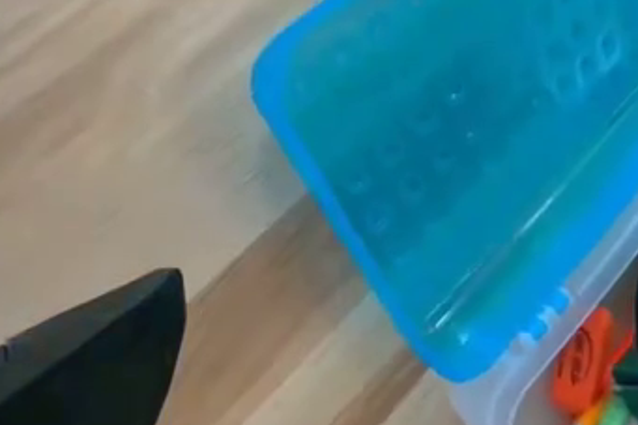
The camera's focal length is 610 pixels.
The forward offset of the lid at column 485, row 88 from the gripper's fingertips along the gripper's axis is 5.7 in.
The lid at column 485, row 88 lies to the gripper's right.
